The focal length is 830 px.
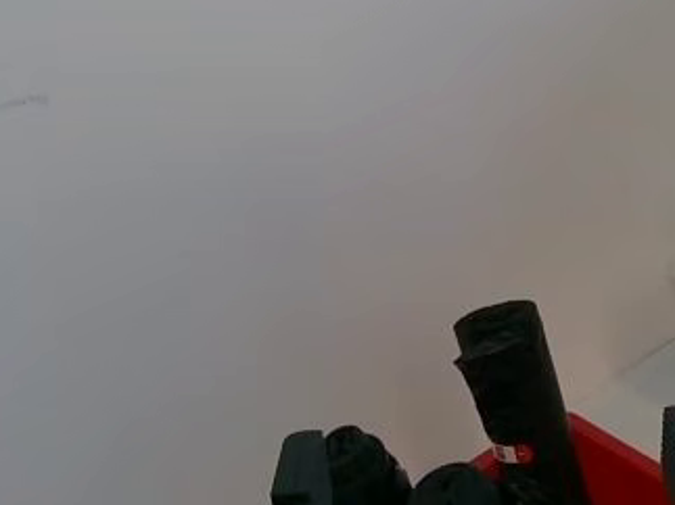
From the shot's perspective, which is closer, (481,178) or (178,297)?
(178,297)

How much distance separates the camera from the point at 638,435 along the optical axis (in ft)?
1.84

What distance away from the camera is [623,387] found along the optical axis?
24.20 inches

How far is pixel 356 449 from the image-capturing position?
1.245 ft

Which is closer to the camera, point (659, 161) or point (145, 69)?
point (145, 69)

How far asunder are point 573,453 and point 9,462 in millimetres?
313

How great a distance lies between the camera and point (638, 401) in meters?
0.59

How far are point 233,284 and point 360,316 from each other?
87 mm

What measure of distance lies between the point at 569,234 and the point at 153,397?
302 mm

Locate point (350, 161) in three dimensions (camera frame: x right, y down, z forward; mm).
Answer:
(9, -58, 529)

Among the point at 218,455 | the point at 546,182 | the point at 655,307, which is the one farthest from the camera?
the point at 655,307

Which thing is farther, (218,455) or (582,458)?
(218,455)

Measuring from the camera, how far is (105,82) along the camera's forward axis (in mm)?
477

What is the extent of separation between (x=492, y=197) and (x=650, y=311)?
176 millimetres

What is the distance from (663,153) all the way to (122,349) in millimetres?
407

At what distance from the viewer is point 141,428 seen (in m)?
0.52

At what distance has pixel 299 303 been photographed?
538 millimetres

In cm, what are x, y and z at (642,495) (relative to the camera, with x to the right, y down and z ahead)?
(16.2, 13.0, 43.2)

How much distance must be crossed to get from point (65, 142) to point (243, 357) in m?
0.17

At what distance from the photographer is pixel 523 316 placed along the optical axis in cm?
43.3

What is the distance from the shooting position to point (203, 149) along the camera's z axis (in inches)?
19.71

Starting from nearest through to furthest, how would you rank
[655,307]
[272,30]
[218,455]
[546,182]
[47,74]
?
[47,74] → [272,30] → [218,455] → [546,182] → [655,307]

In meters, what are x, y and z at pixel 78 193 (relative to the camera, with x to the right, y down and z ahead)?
(-0.143, -0.034, 0.484)
